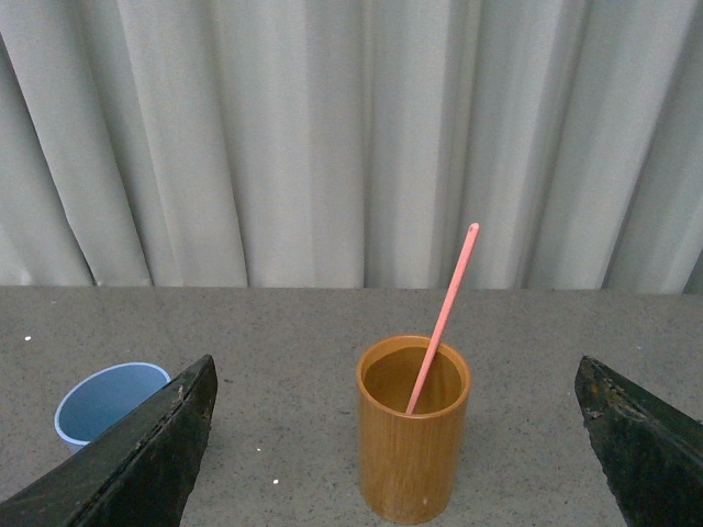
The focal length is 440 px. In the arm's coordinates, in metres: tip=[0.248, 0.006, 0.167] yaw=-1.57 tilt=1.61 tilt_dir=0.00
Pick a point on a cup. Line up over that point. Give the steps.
Cup: pixel (409, 452)
Where the gripper would land: below the image
Error right in the image ≈ 0.025 m
Error up in the image ≈ 0.126 m
Image right, in the arm's axes = (cos(yaw), sin(yaw)) = (cos(-1.57), sin(-1.57)) = (0.001, -1.000)
Image up, in the arm's axes = (-sin(yaw), cos(yaw)) = (1.000, 0.001)
Move = error right × image right + error up × image up = 0.025 × (0.001, -1.000) + 0.126 × (1.000, 0.001) = (0.126, -0.025) m
Goal = tip + move = (0.248, 0.006) + (0.126, -0.025) = (0.374, -0.019) m
Distance to move = √(0.126² + (-0.025)²) = 0.128 m
Lined up before moving (within 0.02 m)? 0.128 ≥ 0.02, so no
